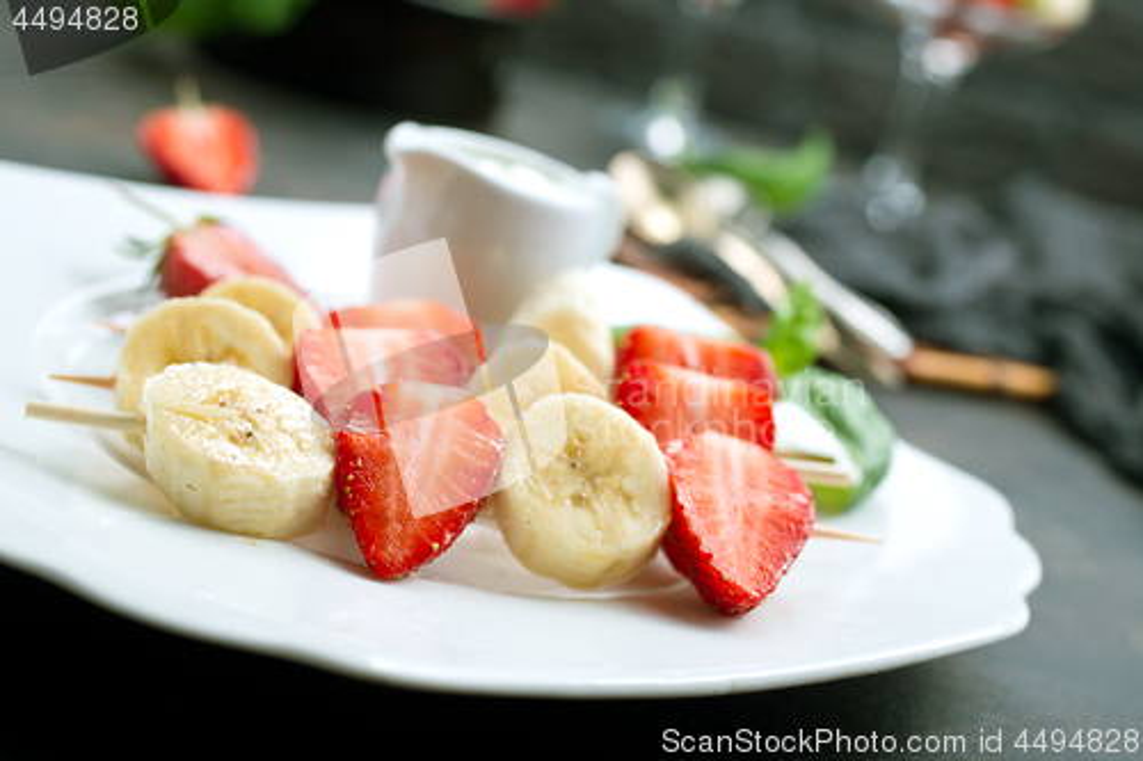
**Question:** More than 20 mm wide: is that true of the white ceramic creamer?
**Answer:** Yes

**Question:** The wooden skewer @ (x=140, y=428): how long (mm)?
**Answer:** Roughly 131 mm

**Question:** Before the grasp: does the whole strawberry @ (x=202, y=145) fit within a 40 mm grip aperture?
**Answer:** Yes

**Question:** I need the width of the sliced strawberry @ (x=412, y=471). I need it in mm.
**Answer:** Roughly 32 mm

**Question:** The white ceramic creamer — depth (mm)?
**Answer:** Roughly 330 mm

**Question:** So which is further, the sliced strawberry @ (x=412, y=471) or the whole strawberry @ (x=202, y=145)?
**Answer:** The whole strawberry

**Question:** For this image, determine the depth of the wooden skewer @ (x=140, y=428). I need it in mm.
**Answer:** Roughly 246 mm

